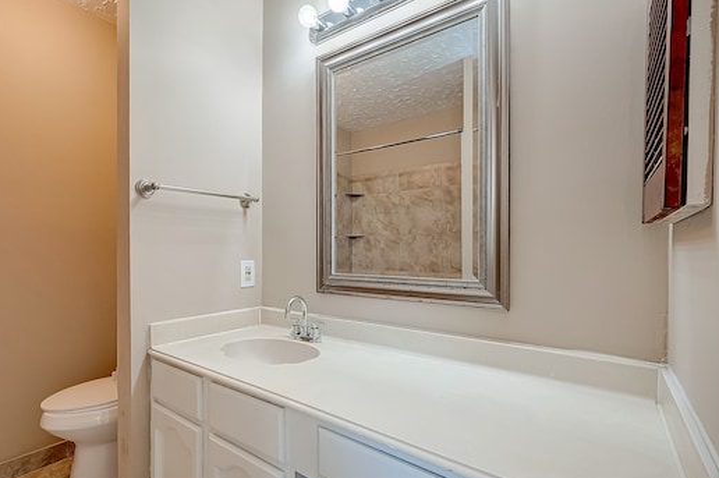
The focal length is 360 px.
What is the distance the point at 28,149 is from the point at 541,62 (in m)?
2.28

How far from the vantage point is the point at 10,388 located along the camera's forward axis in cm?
164

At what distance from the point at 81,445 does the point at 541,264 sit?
1980 millimetres

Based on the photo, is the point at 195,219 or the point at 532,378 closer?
the point at 532,378

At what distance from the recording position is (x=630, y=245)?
0.99 m

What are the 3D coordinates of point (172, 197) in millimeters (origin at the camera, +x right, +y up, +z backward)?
(-759, 167, -1414)

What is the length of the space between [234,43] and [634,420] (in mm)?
1953

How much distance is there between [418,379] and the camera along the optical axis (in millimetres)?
1053

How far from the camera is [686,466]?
64cm

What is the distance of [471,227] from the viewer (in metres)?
1.23

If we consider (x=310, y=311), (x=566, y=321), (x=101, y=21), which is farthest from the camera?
(x=101, y=21)

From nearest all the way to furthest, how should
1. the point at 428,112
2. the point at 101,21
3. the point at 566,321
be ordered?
the point at 566,321 < the point at 428,112 < the point at 101,21

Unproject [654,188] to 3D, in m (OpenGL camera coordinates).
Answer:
(0.57, 0.10, -0.77)

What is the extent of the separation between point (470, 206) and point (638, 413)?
68cm

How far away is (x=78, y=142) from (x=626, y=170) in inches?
96.1

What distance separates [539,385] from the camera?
1.03 m

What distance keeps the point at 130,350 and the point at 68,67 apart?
1633 mm

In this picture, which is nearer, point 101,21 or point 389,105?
point 389,105

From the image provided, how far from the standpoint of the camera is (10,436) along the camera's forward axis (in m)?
1.63

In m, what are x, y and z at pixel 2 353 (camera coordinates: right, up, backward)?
(-1.74, -0.55, -1.62)

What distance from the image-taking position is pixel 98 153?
199 cm

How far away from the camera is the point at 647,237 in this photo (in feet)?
3.21

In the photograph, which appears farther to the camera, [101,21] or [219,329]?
[101,21]
